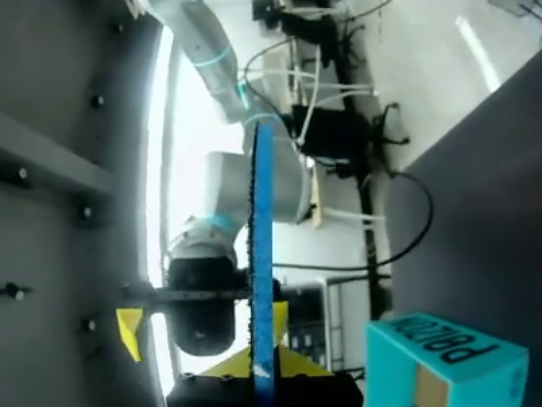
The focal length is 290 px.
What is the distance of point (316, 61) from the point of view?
300.4cm

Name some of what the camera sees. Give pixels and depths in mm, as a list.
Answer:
- insole (262,299): 87 mm

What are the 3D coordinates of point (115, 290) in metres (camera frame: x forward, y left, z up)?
(2.930, 1.874, -0.992)

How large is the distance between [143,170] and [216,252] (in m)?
2.894

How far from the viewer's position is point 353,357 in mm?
2852

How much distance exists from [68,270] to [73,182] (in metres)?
0.917

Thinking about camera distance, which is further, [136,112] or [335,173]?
[136,112]

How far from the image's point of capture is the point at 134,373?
8.775 feet

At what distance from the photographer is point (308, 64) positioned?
10.822ft

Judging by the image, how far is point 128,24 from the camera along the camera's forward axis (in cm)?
332.5

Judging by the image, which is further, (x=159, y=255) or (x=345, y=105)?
(x=345, y=105)

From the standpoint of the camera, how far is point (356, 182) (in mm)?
3226

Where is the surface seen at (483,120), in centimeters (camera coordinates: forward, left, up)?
(36.4, -35.0, 15.2)

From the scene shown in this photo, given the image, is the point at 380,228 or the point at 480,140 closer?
the point at 480,140

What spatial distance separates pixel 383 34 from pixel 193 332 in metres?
2.817

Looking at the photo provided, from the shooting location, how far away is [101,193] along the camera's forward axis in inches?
108.69

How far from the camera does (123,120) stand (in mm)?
3223

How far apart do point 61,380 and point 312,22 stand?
4.532 metres
